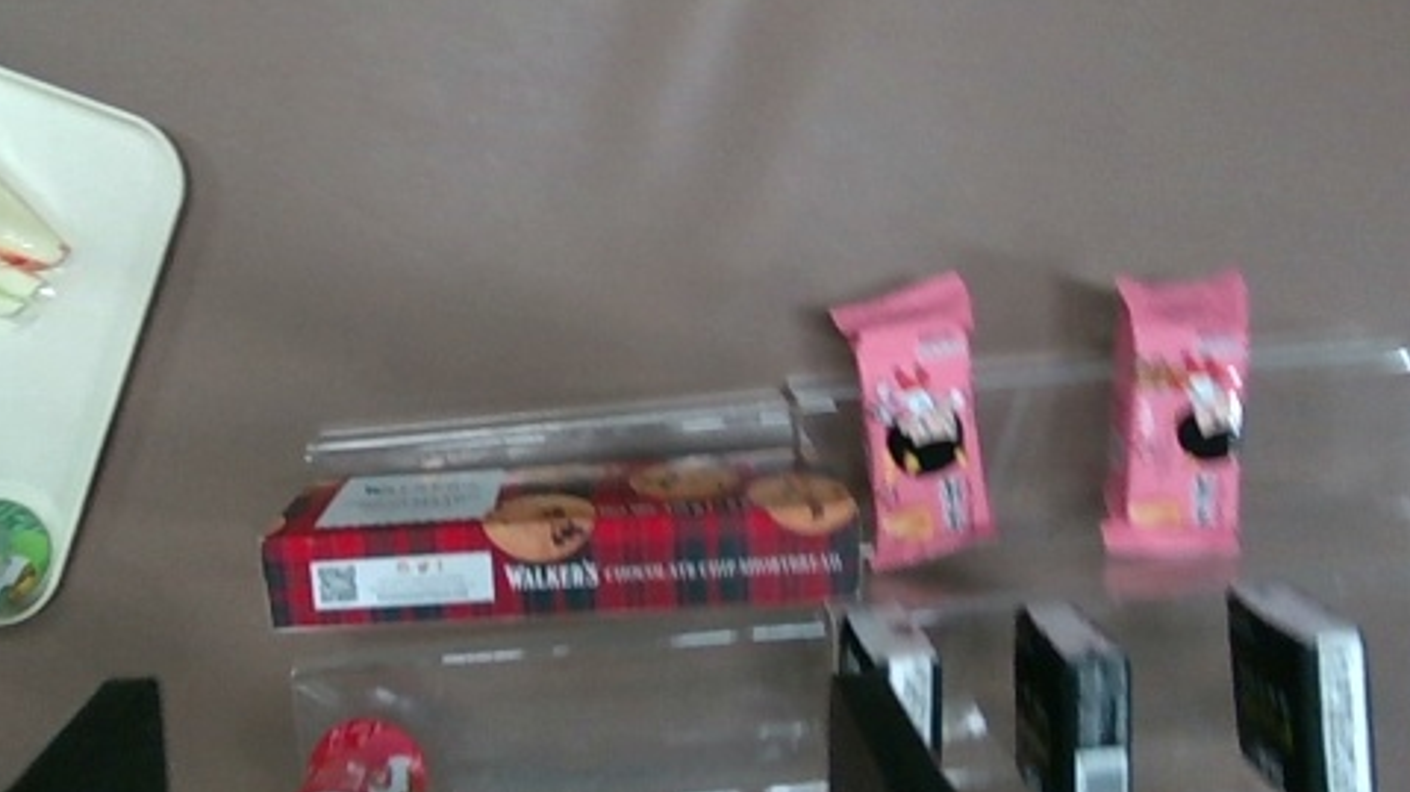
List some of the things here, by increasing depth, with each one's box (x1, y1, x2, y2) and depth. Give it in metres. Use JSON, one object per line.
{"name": "red cookie box", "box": [262, 456, 862, 627], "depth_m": 0.455}
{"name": "pink snack package", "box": [1104, 271, 1248, 559], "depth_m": 0.489}
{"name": "pink snack package", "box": [833, 274, 995, 571], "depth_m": 0.490}

